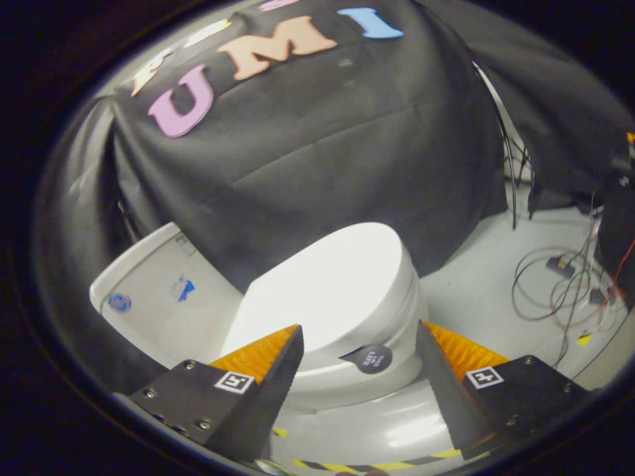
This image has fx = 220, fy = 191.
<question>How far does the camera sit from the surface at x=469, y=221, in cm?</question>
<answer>76.0 cm</answer>
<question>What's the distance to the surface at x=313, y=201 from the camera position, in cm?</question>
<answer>73.1 cm</answer>
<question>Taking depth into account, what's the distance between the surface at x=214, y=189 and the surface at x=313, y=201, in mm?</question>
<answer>383 mm</answer>
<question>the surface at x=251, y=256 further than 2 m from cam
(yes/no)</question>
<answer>No</answer>
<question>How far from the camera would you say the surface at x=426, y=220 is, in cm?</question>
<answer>73.2 cm</answer>
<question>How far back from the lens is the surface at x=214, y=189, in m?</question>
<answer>0.733 m</answer>
